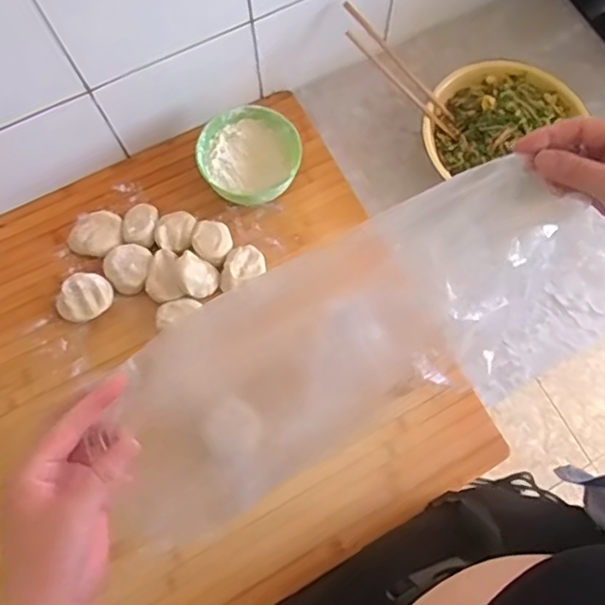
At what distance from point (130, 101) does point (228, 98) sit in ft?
0.416

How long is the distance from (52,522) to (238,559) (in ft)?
1.081

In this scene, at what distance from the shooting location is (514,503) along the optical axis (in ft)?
1.697

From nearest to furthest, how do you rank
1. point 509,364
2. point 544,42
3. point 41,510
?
point 41,510 → point 509,364 → point 544,42

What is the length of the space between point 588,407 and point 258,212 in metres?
1.124

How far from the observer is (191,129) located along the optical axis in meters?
0.786

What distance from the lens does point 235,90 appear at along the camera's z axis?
30.75 inches

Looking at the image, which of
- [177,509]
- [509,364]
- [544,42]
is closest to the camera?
[177,509]

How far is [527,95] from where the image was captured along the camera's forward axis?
0.767 meters

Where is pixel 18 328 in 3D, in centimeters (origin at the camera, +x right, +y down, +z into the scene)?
(-34.1, 3.0, 71.8)

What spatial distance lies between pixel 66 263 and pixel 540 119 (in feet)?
2.080

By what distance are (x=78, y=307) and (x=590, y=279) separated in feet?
2.132

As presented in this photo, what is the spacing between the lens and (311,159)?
0.776 m

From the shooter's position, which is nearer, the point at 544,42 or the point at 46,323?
the point at 46,323

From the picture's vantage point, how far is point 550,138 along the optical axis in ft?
1.272

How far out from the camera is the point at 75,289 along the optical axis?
701 millimetres

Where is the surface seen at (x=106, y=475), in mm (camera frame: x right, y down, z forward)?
(-124, 109, 382)

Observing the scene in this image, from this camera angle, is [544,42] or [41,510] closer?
[41,510]

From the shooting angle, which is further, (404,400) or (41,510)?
(404,400)

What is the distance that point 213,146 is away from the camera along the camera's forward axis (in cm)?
73.9

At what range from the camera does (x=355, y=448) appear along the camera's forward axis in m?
0.681

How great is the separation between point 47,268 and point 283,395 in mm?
338

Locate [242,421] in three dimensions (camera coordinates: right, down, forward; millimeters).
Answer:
(-67, 134, 675)
